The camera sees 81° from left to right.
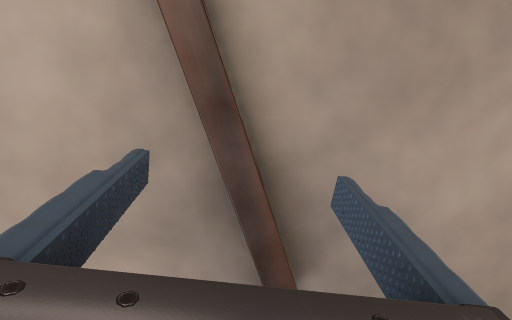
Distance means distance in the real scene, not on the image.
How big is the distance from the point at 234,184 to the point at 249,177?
0.045 feet

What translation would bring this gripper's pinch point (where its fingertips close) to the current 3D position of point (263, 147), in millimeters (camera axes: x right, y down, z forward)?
(15, -25, 63)

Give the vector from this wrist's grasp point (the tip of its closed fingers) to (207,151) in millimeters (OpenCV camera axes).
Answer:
(-35, -21, 61)

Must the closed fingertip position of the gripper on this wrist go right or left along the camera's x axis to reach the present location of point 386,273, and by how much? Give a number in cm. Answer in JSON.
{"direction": "right", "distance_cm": 6.7}

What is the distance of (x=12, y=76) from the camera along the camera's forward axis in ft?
0.795

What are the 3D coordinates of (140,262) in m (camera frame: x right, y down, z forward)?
(-0.116, 0.103, 0.302)

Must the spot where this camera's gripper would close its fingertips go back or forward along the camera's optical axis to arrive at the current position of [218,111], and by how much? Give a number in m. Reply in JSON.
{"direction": "forward", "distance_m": 0.021}

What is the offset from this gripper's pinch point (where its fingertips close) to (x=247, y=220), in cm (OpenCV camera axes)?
(0.1, 3.9, 5.1)

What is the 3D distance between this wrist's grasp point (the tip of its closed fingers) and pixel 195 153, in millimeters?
79

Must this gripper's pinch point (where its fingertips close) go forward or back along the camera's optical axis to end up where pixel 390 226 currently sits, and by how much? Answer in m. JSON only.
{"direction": "back", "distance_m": 0.064}

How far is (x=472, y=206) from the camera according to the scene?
0.299 m

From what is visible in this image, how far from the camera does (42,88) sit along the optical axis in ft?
0.808

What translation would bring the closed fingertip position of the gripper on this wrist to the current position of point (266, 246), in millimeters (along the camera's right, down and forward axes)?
(18, 64, 60)

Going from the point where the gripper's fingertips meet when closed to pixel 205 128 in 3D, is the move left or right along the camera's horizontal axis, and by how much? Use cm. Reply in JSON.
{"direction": "left", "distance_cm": 3.1}

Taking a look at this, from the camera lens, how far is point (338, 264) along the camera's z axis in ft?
1.028

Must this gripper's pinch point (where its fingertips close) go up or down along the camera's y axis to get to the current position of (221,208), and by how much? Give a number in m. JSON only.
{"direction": "down", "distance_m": 0.033}

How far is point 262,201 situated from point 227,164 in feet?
0.145

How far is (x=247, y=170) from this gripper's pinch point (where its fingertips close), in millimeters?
37

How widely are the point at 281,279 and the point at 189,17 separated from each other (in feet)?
0.764

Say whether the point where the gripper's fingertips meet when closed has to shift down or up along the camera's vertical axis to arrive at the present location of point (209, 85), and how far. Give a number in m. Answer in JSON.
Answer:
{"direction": "up", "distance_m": 0.069}
